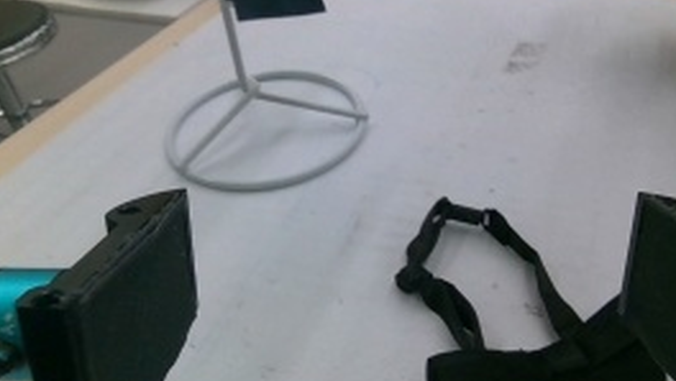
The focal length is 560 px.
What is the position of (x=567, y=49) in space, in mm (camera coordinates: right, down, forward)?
(179, -110, 428)

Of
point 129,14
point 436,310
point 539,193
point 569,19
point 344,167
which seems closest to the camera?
point 436,310

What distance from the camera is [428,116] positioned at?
14.83 inches

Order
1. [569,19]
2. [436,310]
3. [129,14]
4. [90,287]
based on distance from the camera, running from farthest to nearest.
1. [129,14]
2. [569,19]
3. [436,310]
4. [90,287]

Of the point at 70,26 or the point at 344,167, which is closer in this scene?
the point at 344,167

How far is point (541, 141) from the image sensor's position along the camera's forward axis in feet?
1.13

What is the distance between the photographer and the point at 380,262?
28.3cm

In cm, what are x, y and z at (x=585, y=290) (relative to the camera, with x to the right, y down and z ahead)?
(11.6, 4.7, 25.7)

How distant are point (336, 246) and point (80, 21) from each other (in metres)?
2.31

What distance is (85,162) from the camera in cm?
37.6

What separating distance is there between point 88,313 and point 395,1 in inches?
20.05

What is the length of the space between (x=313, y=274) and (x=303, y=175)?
7.6 centimetres

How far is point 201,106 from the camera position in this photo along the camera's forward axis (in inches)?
16.37

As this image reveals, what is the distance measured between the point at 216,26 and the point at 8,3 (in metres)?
1.00

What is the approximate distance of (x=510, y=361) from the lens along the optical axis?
0.646 feet

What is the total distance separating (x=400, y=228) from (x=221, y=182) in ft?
0.37

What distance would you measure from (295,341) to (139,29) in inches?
83.52

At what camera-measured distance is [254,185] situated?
1.095 ft

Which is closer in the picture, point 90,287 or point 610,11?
point 90,287

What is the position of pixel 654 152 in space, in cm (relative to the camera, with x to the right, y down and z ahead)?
(18.9, -2.3, 32.6)

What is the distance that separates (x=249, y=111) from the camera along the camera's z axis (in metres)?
0.41

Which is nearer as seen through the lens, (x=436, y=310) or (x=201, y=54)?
(x=436, y=310)

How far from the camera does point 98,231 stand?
322mm
